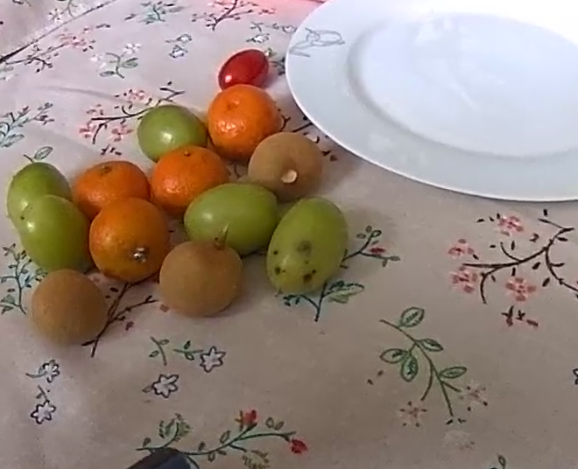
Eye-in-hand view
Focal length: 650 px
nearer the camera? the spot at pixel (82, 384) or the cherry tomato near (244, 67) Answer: the spot at pixel (82, 384)
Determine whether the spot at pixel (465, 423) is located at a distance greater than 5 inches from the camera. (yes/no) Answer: yes
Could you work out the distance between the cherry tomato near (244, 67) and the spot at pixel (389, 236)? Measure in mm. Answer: 124 millimeters
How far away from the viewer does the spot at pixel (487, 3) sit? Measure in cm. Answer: 35.7 centimeters
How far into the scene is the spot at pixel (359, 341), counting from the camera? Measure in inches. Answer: 8.6 inches
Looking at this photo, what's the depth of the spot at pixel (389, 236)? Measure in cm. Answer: 24.8 centimeters
